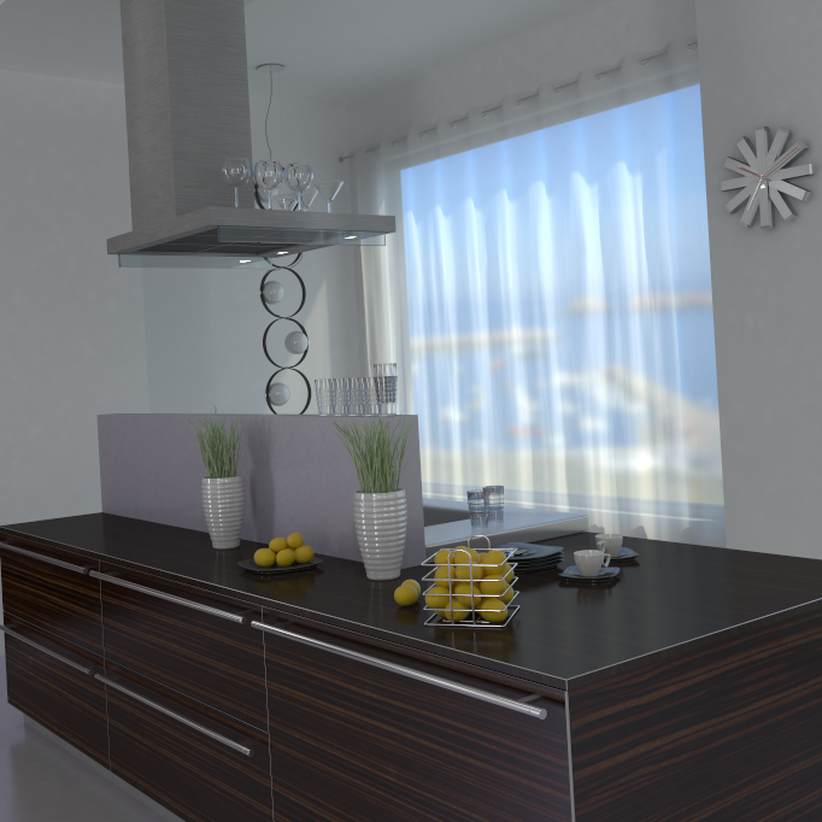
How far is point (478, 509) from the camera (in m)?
3.438
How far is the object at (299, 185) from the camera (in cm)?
451.7
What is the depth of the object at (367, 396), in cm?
330.1
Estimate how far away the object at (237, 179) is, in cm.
433.4
